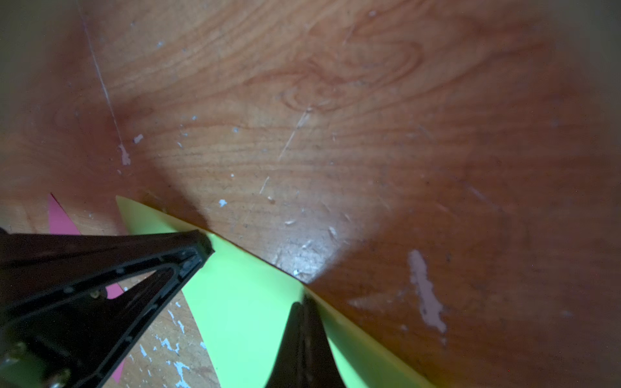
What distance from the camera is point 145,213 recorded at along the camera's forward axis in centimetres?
14.0

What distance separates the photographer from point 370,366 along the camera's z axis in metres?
0.088

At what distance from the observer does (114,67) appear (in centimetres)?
12.3

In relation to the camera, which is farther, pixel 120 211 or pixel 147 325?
pixel 120 211

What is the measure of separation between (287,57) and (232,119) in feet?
0.111

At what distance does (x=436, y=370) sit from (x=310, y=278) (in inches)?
2.11

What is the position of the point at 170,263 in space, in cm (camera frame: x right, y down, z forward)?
(-6.6, 3.4, 10.7)

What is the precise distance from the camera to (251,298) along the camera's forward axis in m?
0.112

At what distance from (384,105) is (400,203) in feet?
0.097

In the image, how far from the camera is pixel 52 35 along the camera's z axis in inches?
5.68

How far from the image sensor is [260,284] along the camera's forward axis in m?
0.107

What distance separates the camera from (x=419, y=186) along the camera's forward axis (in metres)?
0.068

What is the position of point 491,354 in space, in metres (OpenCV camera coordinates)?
(0.060, 0.049, 0.069)

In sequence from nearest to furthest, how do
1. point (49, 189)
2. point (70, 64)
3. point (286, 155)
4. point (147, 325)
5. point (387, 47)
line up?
1. point (387, 47)
2. point (286, 155)
3. point (147, 325)
4. point (70, 64)
5. point (49, 189)

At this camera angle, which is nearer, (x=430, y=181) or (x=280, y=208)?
(x=430, y=181)

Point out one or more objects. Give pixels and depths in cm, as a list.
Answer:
- pink paper [59,218]: 20.7 cm

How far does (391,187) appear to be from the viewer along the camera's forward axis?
72 mm
